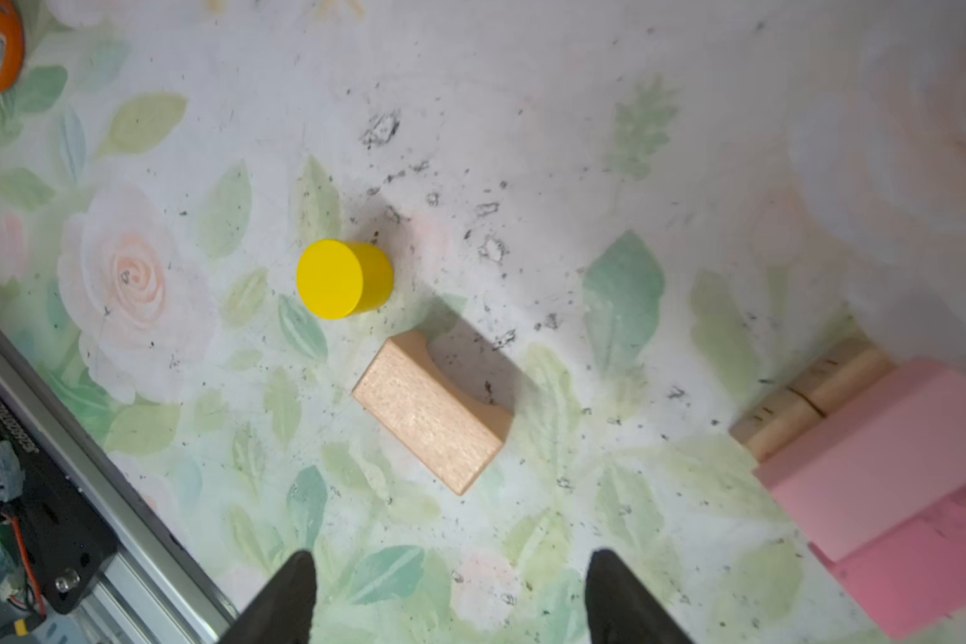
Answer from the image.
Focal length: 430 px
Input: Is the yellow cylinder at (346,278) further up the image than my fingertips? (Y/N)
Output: Y
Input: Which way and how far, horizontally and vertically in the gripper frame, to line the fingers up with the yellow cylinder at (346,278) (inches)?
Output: 1.5in to the left / 1.2in up
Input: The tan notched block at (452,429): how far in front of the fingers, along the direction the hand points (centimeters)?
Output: Roughly 6.9cm
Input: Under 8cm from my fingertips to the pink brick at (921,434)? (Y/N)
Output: N
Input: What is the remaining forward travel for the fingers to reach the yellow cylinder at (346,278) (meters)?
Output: Roughly 0.097m
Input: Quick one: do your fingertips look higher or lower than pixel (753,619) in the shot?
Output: Higher
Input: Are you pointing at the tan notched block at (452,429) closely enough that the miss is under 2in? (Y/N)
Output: Y
